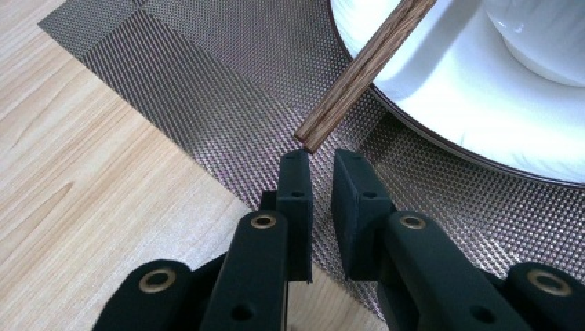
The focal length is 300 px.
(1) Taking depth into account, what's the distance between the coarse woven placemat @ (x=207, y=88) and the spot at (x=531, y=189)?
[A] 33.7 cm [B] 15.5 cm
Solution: B
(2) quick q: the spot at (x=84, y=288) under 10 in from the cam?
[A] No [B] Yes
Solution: B
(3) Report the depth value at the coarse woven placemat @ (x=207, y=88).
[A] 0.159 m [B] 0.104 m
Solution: A
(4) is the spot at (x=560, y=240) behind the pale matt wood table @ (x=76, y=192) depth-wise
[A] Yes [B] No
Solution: B
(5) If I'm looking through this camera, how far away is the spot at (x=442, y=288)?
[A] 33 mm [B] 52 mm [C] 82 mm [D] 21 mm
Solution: B
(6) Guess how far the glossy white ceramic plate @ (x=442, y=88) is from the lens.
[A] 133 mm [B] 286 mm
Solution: A
